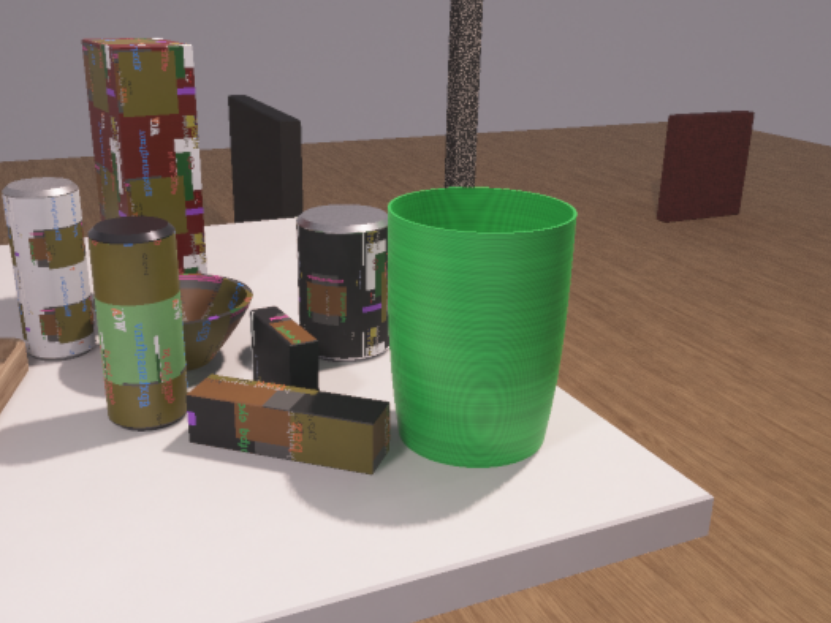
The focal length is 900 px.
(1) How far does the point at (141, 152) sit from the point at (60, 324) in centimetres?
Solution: 14.8
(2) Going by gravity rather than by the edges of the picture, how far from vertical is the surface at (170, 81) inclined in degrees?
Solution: 0
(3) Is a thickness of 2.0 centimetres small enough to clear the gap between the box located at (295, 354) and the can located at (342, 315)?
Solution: yes
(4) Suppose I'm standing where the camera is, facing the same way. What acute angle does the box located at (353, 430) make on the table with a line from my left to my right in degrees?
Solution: 17
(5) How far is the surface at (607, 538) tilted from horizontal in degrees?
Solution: 90
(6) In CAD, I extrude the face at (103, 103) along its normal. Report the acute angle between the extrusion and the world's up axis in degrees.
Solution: 90
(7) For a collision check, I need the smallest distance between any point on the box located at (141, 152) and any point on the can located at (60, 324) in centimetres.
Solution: 3.9
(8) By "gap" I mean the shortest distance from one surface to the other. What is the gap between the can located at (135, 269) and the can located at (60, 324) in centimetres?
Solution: 9.5
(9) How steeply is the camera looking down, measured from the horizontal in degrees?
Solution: 20
